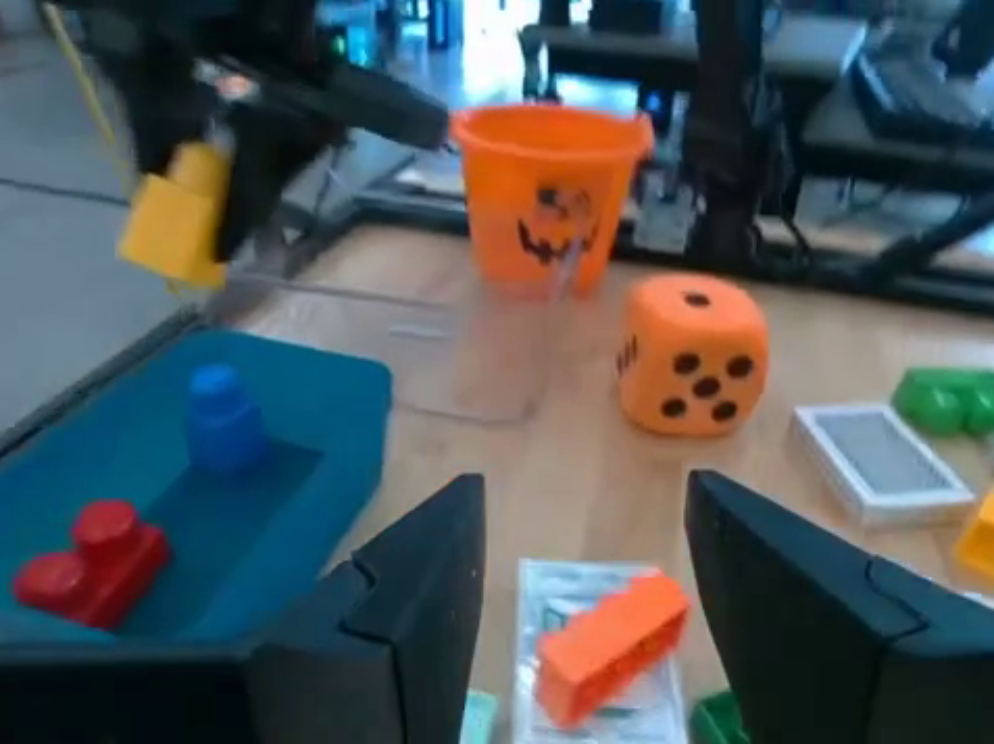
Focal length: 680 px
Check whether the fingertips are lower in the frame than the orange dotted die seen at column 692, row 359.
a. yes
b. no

a.

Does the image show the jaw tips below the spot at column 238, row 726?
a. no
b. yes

a.

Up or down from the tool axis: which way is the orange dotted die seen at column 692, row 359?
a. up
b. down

b.

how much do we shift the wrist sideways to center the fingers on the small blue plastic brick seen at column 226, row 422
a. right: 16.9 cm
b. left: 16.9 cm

b.

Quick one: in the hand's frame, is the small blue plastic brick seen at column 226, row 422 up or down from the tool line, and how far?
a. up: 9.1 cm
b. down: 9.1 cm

b.

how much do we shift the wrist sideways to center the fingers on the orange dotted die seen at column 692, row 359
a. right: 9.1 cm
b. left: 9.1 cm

a.

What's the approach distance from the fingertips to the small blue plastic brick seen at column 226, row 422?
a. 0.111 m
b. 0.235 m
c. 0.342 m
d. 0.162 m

b.

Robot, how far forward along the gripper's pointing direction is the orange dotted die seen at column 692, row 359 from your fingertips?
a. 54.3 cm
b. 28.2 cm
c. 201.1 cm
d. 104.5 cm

b.

